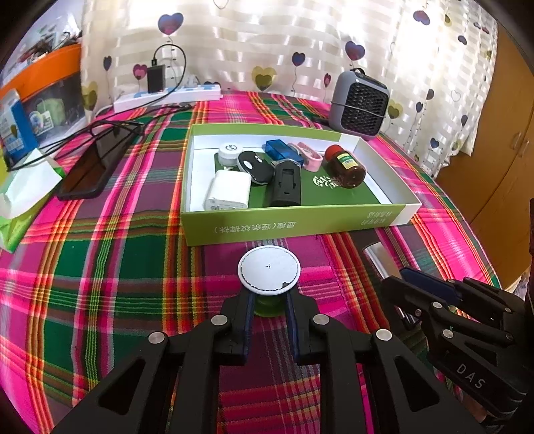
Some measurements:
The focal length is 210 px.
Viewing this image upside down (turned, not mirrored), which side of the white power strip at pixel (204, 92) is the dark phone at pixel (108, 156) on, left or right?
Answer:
Right.
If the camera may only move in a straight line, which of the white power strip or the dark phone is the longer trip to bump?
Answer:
The white power strip.
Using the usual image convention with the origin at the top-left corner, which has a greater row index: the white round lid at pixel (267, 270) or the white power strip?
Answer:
The white round lid.
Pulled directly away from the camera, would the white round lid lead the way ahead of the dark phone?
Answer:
No.
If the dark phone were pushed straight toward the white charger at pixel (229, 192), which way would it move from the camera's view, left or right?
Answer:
Right.
